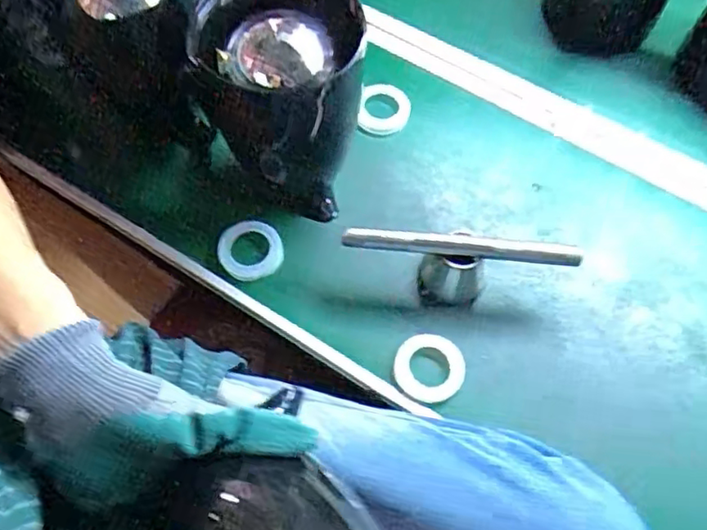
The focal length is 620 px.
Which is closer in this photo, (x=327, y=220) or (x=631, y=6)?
(x=327, y=220)

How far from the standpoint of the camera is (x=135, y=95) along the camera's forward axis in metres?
0.559

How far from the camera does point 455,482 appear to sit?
1.325ft

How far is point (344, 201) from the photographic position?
608 mm

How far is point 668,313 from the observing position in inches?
22.19

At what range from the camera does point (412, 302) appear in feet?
1.882

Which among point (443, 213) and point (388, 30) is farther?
point (388, 30)

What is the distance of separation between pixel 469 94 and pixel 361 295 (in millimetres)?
260

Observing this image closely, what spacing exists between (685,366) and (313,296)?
0.335 meters

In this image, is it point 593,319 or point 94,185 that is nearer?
point 593,319

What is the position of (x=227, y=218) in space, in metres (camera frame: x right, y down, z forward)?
(-0.127, -0.047, 0.625)

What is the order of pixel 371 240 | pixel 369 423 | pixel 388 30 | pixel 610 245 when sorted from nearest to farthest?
pixel 369 423 → pixel 371 240 → pixel 610 245 → pixel 388 30

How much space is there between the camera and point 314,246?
0.599m

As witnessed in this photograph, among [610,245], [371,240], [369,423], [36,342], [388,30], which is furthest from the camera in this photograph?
[388,30]

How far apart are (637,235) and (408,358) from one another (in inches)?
10.31

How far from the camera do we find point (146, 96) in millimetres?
556

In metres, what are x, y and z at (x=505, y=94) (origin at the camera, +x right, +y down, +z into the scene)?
(0.163, -0.184, 0.667)

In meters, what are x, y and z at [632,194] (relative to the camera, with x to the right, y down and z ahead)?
(0.283, -0.072, 0.631)

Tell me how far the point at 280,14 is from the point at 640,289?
15.72 inches

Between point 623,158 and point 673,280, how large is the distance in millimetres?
145

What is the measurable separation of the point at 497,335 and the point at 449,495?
7.61 inches

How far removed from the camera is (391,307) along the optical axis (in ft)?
1.873

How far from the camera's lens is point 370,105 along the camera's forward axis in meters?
0.666
